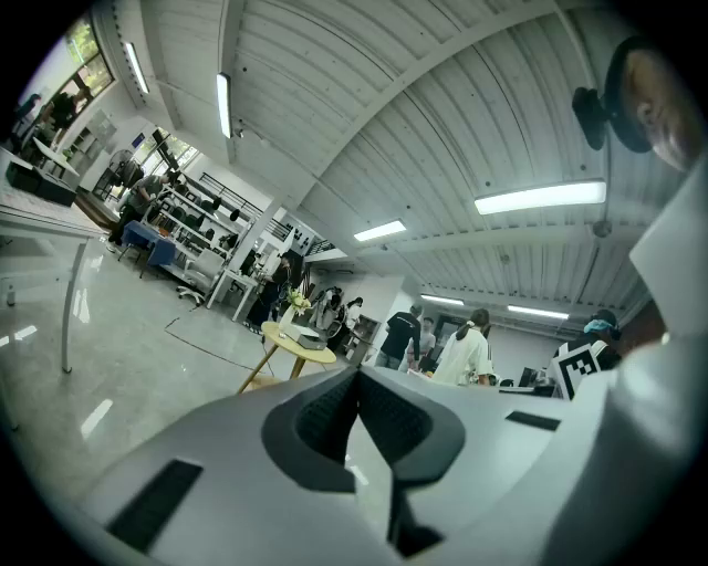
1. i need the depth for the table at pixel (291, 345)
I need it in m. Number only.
0.95
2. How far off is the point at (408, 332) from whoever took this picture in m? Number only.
2.20
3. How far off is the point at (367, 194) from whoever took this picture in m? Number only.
2.44
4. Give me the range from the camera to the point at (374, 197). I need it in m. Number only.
2.45
